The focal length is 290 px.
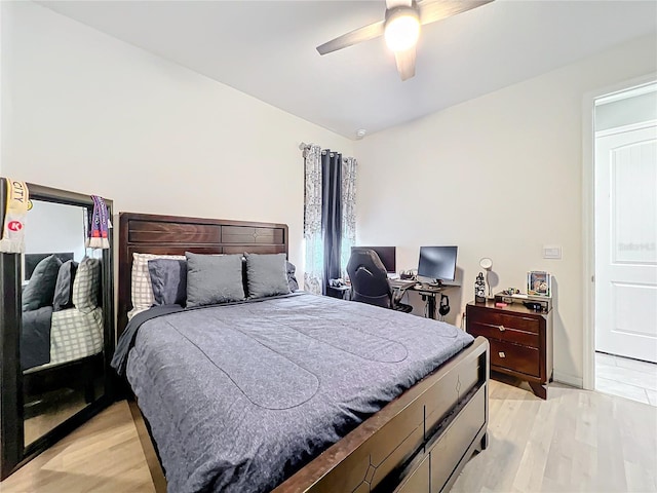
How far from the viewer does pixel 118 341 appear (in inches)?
83.1

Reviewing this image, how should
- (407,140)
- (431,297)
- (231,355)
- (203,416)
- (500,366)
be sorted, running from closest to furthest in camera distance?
(203,416), (231,355), (500,366), (431,297), (407,140)

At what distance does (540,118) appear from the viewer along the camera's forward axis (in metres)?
2.64

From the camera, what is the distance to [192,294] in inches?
83.9

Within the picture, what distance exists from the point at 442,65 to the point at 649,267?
9.19 ft

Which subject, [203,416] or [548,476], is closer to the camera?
[203,416]

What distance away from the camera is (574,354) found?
246cm

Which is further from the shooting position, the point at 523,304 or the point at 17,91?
the point at 523,304

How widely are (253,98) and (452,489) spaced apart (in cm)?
357

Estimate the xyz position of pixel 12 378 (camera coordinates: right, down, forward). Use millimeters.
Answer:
(-1647, 688, 1495)

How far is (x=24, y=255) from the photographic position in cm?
160

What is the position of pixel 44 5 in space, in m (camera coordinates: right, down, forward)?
(-1.91, -1.62, 1.93)

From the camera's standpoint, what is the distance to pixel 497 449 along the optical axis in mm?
1689

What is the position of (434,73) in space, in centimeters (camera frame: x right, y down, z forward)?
(96, -157, 260)

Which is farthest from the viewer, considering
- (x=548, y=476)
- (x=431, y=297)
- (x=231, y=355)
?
(x=431, y=297)

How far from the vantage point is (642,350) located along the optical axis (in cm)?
286

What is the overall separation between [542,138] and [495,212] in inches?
29.7

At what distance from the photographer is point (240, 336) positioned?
148cm

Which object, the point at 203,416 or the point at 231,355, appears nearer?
the point at 203,416

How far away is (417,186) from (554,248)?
1.55 m

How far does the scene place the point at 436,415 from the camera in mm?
1260

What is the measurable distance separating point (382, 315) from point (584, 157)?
2.20 metres

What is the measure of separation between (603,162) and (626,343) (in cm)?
190
